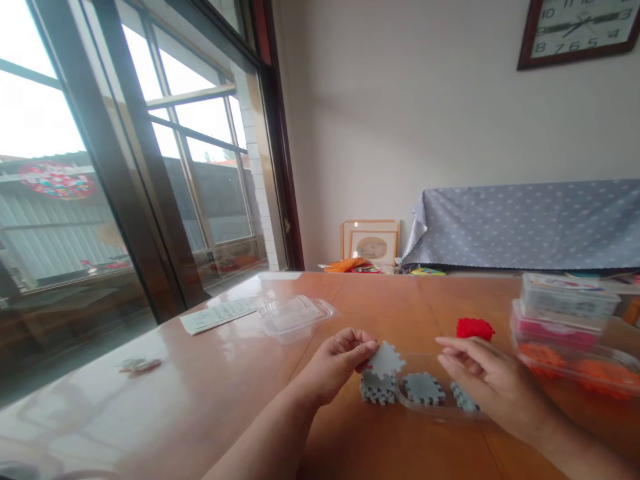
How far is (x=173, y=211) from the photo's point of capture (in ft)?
2.908

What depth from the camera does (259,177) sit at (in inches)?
66.95

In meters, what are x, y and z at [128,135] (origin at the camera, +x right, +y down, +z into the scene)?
(-0.603, -0.442, 0.781)

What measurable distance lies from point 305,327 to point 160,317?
0.660m

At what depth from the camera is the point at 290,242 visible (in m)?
1.709

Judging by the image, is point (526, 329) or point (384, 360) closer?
point (384, 360)

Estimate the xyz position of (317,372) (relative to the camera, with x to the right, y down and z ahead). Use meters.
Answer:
(-0.003, 0.236, 0.280)

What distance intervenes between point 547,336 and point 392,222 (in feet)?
4.515

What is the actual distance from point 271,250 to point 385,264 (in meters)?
1.007

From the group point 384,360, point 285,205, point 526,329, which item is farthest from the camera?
point 285,205

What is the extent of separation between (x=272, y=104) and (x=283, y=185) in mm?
623

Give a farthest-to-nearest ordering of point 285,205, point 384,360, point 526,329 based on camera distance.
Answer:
point 285,205, point 526,329, point 384,360

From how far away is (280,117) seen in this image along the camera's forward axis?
4.788 feet

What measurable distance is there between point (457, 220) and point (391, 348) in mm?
1353

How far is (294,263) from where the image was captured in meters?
1.800

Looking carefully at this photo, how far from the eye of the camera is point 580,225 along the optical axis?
1.125 meters

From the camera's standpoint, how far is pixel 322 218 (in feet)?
6.165

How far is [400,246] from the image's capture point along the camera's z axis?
1663mm

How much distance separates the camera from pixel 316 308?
21.46 inches

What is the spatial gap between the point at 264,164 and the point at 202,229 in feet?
5.784

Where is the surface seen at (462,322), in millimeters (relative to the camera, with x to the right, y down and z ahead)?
(298, 228, 404)
